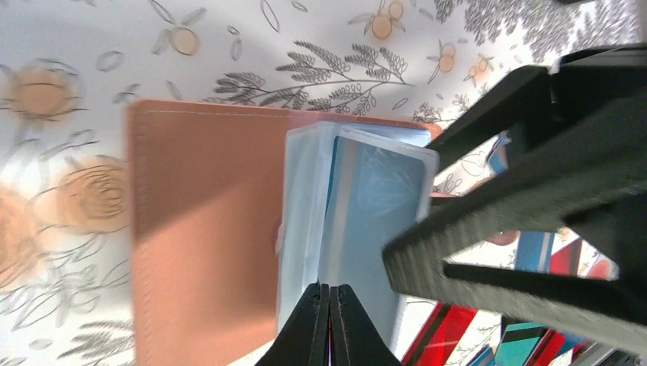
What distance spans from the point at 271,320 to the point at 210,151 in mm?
91

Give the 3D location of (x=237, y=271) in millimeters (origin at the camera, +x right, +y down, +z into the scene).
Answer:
(-40, 41, 150)

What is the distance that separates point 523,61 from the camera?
210 millimetres

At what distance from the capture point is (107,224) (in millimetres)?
124

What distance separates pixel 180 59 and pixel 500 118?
11.9 centimetres

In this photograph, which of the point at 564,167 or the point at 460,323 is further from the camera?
the point at 460,323

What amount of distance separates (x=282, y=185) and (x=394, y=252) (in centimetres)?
7.3

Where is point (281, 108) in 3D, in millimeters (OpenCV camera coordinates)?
(-19, -32, 143)

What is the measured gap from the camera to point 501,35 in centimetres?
19.5

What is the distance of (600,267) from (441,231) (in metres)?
0.400

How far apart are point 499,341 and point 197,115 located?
31.9 cm

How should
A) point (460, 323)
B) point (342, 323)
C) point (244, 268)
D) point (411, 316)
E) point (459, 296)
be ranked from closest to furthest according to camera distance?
point (342, 323), point (459, 296), point (244, 268), point (411, 316), point (460, 323)

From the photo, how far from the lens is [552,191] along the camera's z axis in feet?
0.235

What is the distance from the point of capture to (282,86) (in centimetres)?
14.1

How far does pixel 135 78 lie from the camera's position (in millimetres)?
116

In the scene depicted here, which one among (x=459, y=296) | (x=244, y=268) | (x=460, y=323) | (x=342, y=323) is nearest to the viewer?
(x=342, y=323)

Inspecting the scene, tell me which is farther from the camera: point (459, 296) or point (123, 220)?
point (123, 220)

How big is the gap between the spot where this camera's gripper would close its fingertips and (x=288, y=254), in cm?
6.2

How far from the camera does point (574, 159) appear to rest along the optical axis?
69 mm

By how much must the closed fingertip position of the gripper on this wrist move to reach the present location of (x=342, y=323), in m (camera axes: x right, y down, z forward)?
(0.002, -0.005, -0.027)

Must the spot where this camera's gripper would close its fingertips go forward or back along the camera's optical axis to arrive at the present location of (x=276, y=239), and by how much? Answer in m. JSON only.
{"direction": "forward", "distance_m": 0.060}

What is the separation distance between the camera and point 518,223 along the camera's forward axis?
0.254ft

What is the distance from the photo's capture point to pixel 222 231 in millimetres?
143

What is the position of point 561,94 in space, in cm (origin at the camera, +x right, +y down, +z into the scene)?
(8.4, -3.1, 11.7)

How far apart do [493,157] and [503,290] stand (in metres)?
0.156

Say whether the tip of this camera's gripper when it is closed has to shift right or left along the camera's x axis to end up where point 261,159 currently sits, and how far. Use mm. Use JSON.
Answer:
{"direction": "left", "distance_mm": 29}

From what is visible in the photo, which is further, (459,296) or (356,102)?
(356,102)
